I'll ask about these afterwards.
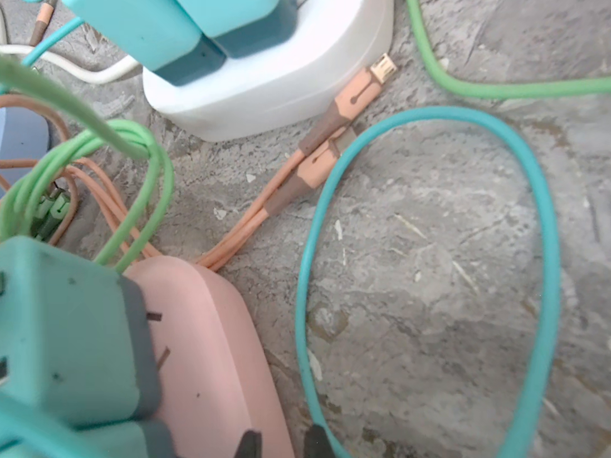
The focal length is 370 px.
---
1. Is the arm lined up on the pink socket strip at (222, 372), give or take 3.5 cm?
yep
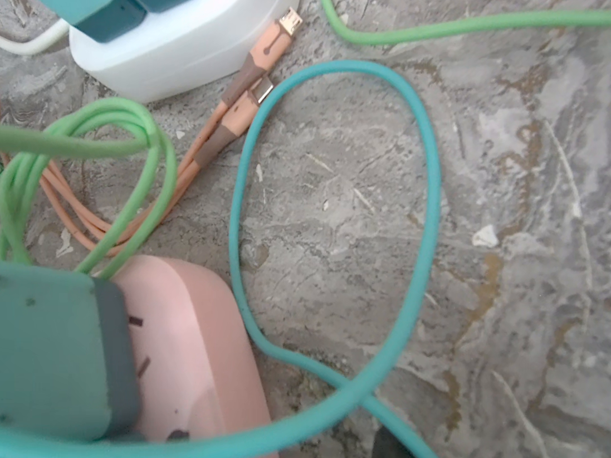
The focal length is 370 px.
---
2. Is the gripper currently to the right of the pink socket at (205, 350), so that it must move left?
yep
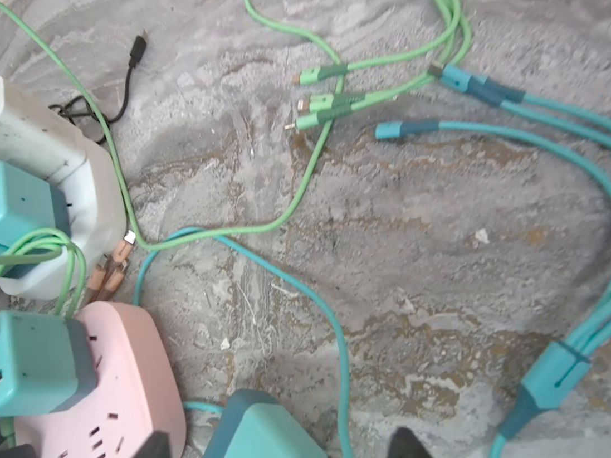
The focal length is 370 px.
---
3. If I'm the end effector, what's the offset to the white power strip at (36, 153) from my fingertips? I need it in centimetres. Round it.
14 cm left, 3 cm up, 17 cm forward
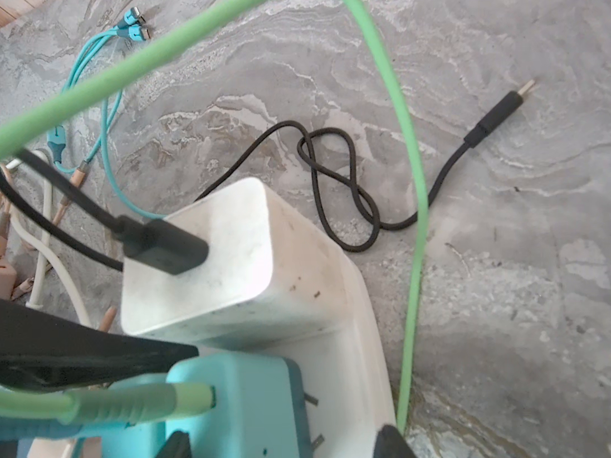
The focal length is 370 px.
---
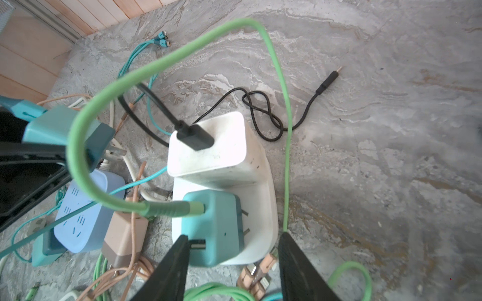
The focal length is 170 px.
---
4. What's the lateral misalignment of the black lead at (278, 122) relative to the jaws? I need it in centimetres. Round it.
5 cm right
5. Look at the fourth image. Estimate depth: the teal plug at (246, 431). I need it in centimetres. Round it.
around 9 cm
